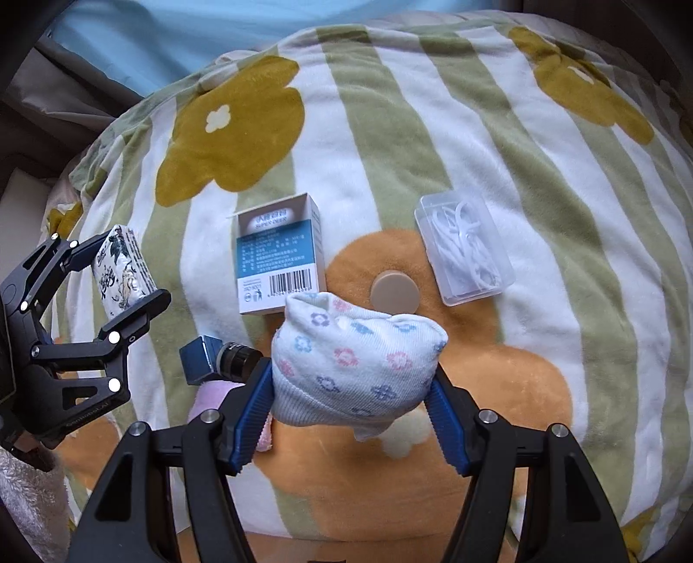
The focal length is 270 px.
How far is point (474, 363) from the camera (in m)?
0.18
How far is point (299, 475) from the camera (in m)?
0.20
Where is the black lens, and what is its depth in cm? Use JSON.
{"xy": [222, 357], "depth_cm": 21.7}
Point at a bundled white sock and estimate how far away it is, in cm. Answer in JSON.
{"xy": [357, 357], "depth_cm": 9.6}
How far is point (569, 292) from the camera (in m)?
0.17
